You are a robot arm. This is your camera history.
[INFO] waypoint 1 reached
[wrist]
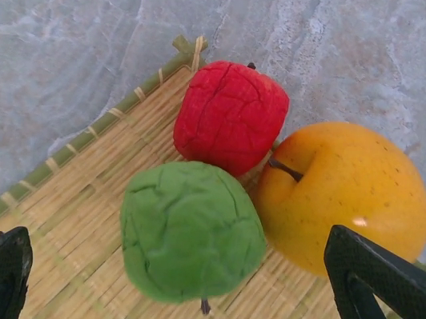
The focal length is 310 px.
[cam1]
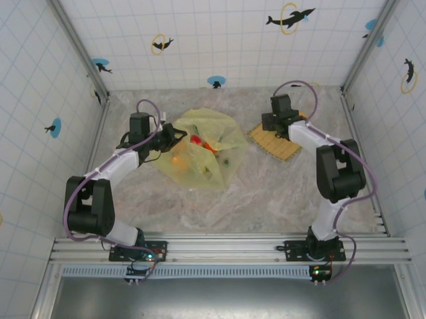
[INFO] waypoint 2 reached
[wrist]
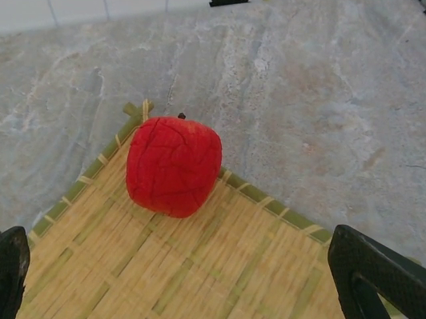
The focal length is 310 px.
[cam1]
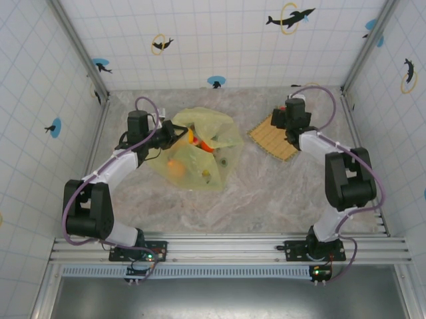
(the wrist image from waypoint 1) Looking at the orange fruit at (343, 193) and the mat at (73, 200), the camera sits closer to the orange fruit.
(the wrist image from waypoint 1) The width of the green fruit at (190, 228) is 6.2 centimeters.
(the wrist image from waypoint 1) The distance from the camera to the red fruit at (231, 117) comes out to 15.4 centimeters.
